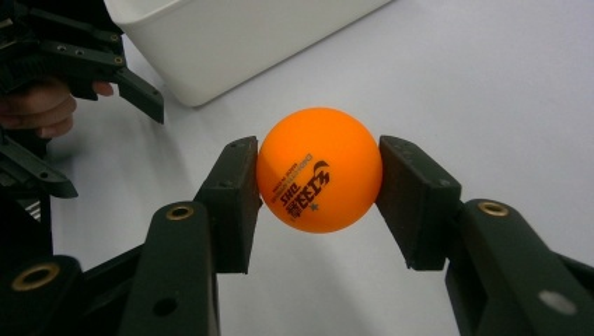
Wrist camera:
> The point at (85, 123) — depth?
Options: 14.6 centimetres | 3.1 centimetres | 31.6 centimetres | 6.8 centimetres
31.6 centimetres
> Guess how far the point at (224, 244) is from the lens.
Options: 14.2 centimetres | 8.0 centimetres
8.0 centimetres
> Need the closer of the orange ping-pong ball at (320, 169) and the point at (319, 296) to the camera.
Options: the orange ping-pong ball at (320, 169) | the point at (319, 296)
the orange ping-pong ball at (320, 169)
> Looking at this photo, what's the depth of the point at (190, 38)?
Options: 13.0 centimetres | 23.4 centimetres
23.4 centimetres
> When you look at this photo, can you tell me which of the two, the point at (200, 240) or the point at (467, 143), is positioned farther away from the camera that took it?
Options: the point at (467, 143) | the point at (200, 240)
the point at (467, 143)
